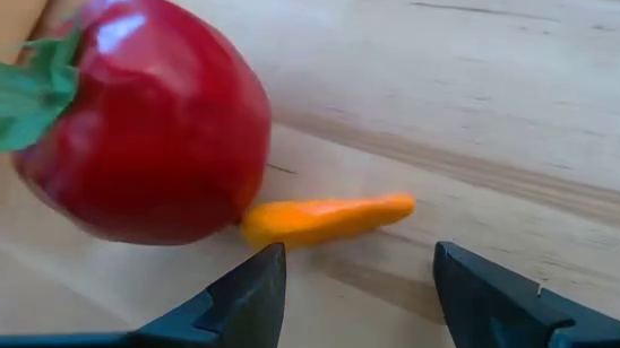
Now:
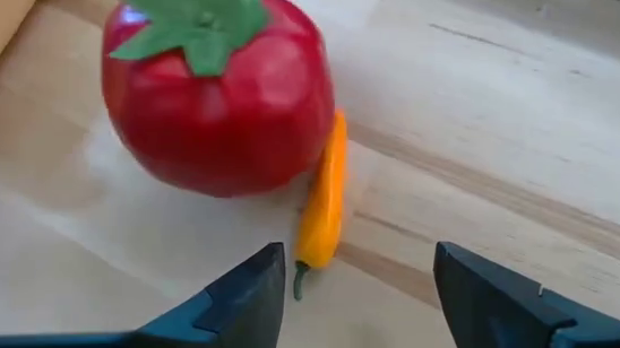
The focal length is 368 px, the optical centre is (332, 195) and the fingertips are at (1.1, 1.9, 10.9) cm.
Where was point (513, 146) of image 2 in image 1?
[527, 126]
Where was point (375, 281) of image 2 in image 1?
[375, 302]
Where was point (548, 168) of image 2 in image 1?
[576, 147]
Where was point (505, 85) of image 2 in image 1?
[510, 56]
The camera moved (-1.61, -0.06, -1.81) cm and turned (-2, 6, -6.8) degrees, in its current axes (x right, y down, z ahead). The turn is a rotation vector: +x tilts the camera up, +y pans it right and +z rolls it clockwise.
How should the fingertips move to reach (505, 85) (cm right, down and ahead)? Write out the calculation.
Match in image 1: (510, 56)
Lens distortion: small
Corrected for the turn = (510, 56) rotated by (2, -6, 6.8) degrees = (482, 67)
Disparity in x = 482 − 505 = -23 px
Pixels from centre = 482 − 332 = 150 px
Depth = (focal length × move right − pixels from centre × move ahead) ÷ disparity = (368 × (-1.61) − 150 × (-1.81)) ÷ (-23) = (-592.48 − (-271.5)) ÷ (-23) = -320.98 ÷ (-23) = 14.0 cm
Right of the camera = (x − centre x) × depth ÷ focal length = (505 − 332) × 14.0 ÷ 368 = 6.6 cm
Down from the camera = (y − centre y) × depth ÷ focal length = (85 − 195) × 14.0 ÷ 368 = -4.2 cm
Offset = (right, down, depth) − fingertips = (6.6, -4.2, 14.0) − (1.1, 1.9, 10.9) = (5.5, -6.1, 3.1) cm
Would the fingertips close on that exact spot? no
